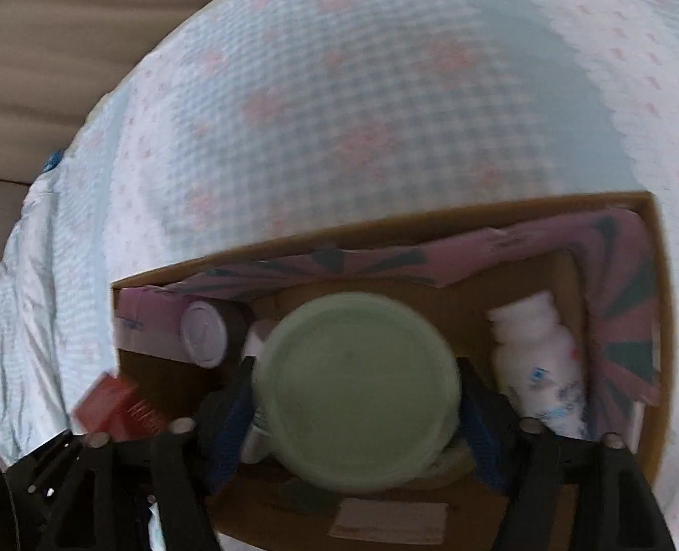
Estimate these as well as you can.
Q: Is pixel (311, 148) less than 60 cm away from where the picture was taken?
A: Yes
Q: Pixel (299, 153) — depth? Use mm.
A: About 239 mm
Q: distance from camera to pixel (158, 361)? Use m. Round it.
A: About 0.21 m
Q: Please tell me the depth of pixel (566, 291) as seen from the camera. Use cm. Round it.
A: About 16 cm
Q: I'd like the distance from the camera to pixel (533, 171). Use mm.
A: About 169 mm
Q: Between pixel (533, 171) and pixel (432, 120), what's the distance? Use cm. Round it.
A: About 8 cm
